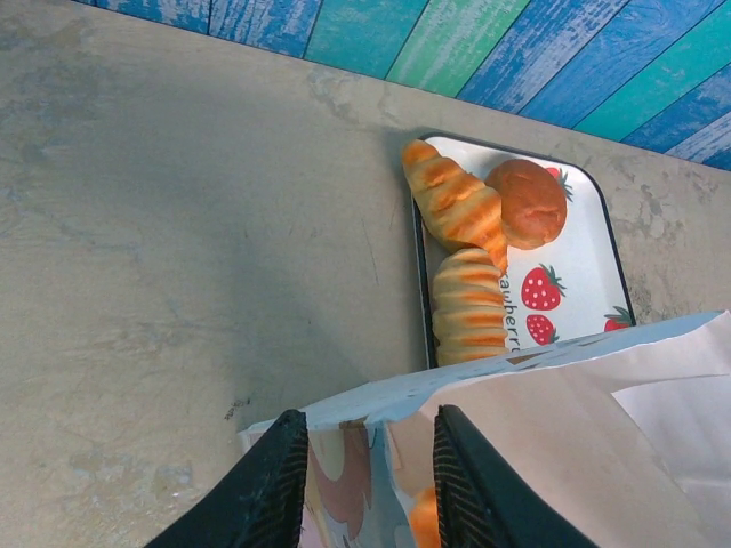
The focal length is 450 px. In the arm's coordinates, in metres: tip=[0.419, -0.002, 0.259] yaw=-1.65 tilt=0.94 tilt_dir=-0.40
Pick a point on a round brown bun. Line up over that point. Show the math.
Round brown bun: pixel (528, 200)
Spot straight below the gripper: (370, 429)
Error right in the picture ≈ 0.250 m
Error up in the picture ≈ 0.229 m
Picture right, in the arm's axes = (cos(yaw), sin(yaw)) = (cos(-1.65), sin(-1.65)) = (-0.079, -0.997)
Picture up, in the arm's axes = (-sin(yaw), cos(yaw)) = (0.997, -0.079)
Move = error right × picture right + error up × picture up = 0.250 × (-0.079, -0.997) + 0.229 × (0.997, -0.079) = (0.209, -0.267) m
Target = tip + move = (0.419, -0.002) + (0.209, -0.267) = (0.628, -0.269) m
Length of the move = √(0.209² + (-0.267)²) = 0.339 m
Lined up to begin with (within 0.02 m)? 0.339 ≥ 0.02, so no
